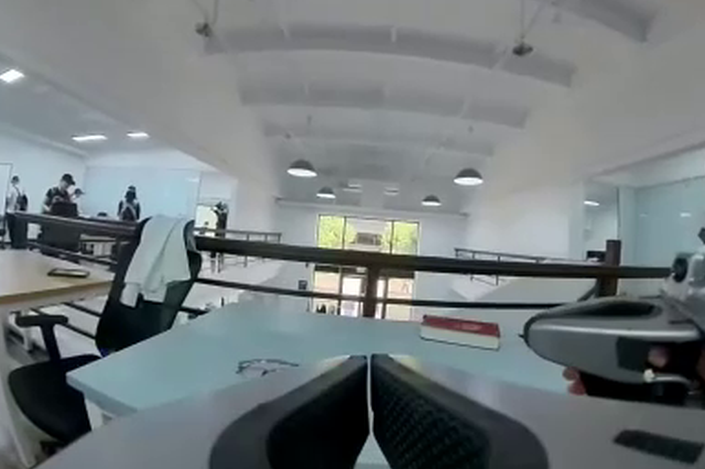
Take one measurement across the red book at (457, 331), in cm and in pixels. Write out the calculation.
True size ≈ 27.3 cm
Opposite edges: (422, 327), (499, 337)
Size in pixels = √((499 - 422)² + (337 - 327)²) = 78 px
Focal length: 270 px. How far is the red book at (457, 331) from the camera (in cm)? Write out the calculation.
Depth = focal length × true size / size in pixels = 270 × 27.3 / 78 = 94.5 cm
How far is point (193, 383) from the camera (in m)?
0.477
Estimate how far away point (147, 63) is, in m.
2.611
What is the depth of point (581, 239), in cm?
406.0
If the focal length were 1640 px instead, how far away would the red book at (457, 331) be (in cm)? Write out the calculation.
Depth = focal length × true size / size in pixels = 1640 × 27.3 / 78 = 574.0 cm
